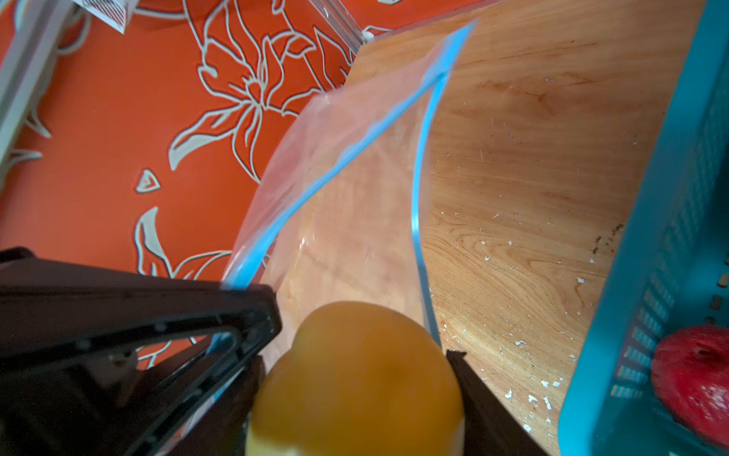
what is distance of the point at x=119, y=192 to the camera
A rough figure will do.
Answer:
The depth is 45 centimeters.
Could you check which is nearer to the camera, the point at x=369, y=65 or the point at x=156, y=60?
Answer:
Closer: the point at x=156, y=60
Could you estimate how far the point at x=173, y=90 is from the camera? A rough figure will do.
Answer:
Around 46 centimeters.
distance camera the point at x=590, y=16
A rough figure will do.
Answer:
It's about 29 centimeters away.
